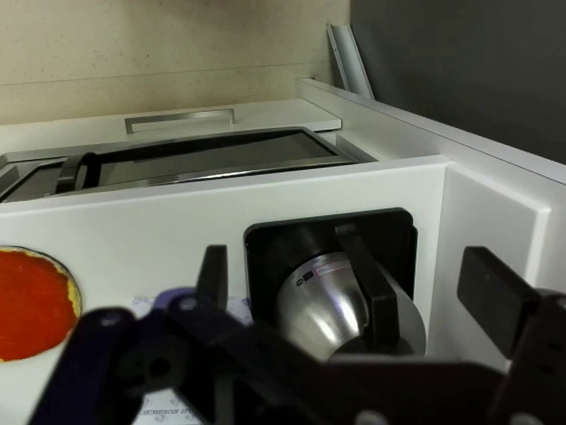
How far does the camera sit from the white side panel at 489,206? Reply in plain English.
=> The picture puts the white side panel at 489,206 at a depth of 486mm.
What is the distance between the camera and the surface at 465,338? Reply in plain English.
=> Relative to the camera, the surface at 465,338 sits at a depth of 562mm.
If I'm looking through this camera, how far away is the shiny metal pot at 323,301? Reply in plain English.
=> The picture puts the shiny metal pot at 323,301 at a depth of 475mm.
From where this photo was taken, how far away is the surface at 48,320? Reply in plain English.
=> The range from the camera to the surface at 48,320 is 509mm.
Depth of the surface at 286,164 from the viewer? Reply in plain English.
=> Relative to the camera, the surface at 286,164 sits at a depth of 630mm.
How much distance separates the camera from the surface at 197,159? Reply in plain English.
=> Along the camera's viewing axis, the surface at 197,159 is 777mm out.
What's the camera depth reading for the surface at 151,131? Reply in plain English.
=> Relative to the camera, the surface at 151,131 sits at a depth of 944mm.
